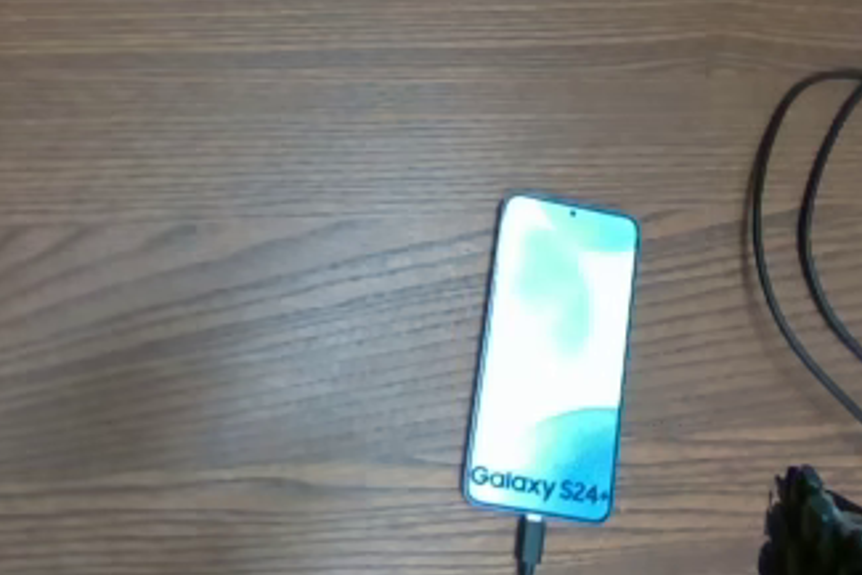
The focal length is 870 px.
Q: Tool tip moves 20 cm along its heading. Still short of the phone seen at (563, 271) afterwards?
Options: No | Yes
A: Yes
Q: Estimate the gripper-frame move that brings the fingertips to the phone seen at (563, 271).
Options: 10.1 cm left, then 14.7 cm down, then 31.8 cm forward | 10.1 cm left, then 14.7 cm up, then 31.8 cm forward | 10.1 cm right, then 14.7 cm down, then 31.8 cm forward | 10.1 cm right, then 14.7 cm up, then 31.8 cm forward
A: 10.1 cm right, then 14.7 cm down, then 31.8 cm forward
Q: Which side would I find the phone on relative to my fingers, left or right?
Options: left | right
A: right
